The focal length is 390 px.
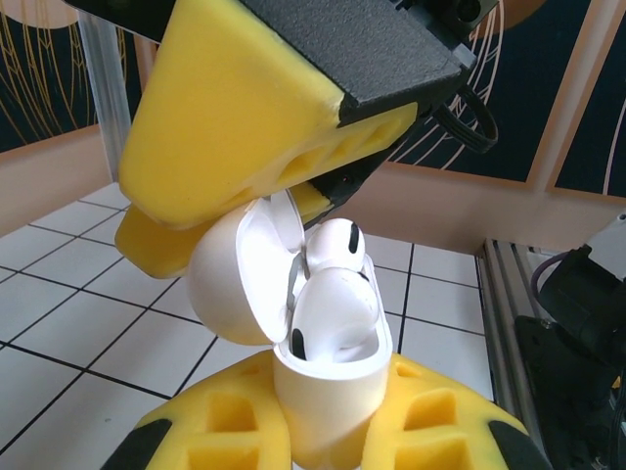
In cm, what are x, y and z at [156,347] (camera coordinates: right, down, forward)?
(-16.8, 11.9, 41.6)

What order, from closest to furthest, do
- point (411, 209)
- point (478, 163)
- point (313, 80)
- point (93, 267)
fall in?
point (313, 80)
point (93, 267)
point (478, 163)
point (411, 209)

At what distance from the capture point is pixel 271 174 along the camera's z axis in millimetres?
69

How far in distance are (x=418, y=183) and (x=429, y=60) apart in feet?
2.024

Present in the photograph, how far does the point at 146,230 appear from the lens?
3.52 inches

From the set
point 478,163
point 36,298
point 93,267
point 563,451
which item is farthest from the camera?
point 478,163

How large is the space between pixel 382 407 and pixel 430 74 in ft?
0.206

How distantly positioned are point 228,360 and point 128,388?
9.7 centimetres

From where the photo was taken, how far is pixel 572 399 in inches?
14.66

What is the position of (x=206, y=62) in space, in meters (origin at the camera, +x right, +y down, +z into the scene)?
(-0.017, -0.028, 0.062)

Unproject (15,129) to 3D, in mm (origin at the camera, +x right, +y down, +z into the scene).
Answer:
(-454, -165, 587)

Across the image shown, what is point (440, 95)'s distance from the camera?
3.51 inches

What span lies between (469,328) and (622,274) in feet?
0.632

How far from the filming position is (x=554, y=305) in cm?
35.6

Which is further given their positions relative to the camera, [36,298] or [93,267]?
[93,267]

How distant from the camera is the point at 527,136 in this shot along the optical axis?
0.589m

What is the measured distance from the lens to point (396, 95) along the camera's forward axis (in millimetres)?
70

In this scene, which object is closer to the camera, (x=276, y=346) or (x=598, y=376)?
(x=276, y=346)

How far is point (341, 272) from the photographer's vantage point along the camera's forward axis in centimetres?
6.7

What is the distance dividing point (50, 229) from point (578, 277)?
27.66 inches

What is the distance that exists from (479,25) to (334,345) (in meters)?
0.612

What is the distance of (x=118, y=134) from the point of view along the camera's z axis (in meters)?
0.766

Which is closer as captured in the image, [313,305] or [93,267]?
[313,305]
